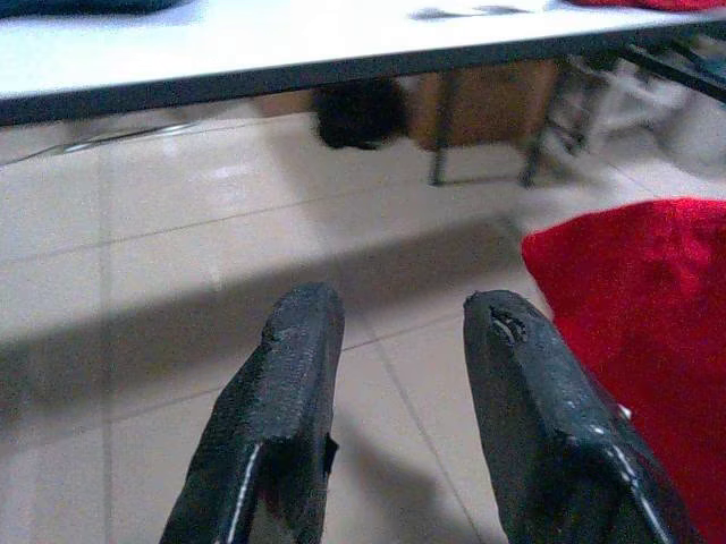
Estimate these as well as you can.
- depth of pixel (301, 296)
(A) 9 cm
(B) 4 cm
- A
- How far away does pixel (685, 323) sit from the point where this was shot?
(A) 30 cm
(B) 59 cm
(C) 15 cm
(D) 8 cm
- A
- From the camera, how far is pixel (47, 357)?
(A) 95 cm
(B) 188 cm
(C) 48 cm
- A
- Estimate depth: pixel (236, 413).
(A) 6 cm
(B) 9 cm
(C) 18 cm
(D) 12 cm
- A
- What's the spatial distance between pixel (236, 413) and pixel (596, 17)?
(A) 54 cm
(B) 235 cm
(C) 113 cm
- A
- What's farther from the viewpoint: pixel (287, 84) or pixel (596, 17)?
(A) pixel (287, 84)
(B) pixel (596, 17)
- B
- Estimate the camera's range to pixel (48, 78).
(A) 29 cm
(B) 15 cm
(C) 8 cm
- A
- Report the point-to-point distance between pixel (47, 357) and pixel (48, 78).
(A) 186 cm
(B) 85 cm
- B
